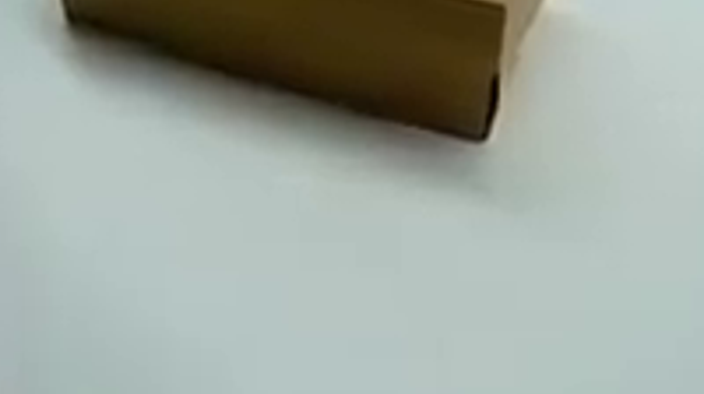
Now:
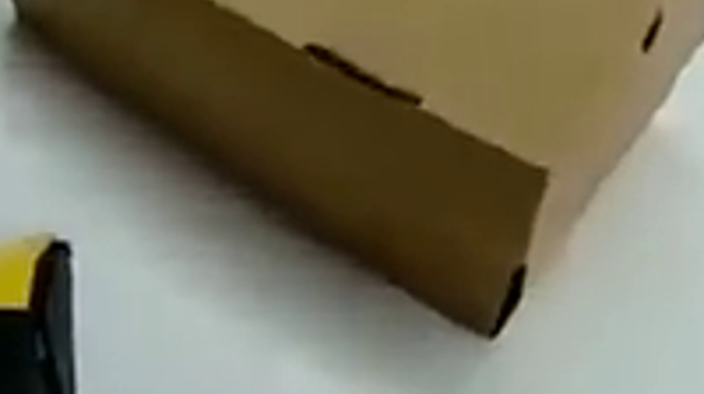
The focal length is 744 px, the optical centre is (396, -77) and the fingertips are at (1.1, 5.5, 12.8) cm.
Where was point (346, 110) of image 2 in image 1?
[362, 8]
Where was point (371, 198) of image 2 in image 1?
[387, 61]
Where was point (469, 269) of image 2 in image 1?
[459, 89]
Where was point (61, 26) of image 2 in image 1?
[108, 11]
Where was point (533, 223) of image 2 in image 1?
[501, 42]
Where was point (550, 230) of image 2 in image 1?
[506, 53]
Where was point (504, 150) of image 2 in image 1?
[478, 0]
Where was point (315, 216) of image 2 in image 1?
[341, 90]
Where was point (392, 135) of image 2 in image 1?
[400, 15]
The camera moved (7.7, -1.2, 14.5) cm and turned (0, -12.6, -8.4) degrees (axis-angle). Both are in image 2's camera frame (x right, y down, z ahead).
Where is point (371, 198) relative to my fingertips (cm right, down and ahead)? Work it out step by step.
Match in image 1: (387, 61)
Lens distortion: small
Without the rotation = (387, 61) rotated by (0, 12.6, 8.4) degrees = (532, 73)
Parallax in x = 532 - 371 = 161 px
Pixels from centre = 532 - 396 = 136 px
Depth = (focal length · move right - pixels from centre · move ahead) / parallax = (744 · 7.7 - 136 · 14.5) / 161 = (5728.8 - 1972) / 161 = 3756.8 / 161 = 23.3 cm
Right of the camera ≈ -0.8 cm
Down from the camera ≈ 9.1 cm
From the fingertips = (right, down, depth) - fingertips = (-0.8, 9.1, 23.3) - (1.1, 5.5, 12.8) = (-1.9, 3.6, 10.5) cm
Between the fingers? no
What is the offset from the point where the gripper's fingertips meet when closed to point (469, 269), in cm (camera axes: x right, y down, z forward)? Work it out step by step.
Match in image 1: (459, 89)
Lens distortion: too large to triangulate
Estimated depth ≈ 21.2 cm
Right of the camera ≈ 2.3 cm
Down from the camera ≈ 10.7 cm
From the fingertips = (right, down, depth) - fingertips = (2.3, 10.7, 21.2) - (1.1, 5.5, 12.8) = (1.2, 5.2, 8.4) cm
Between the fingers? no
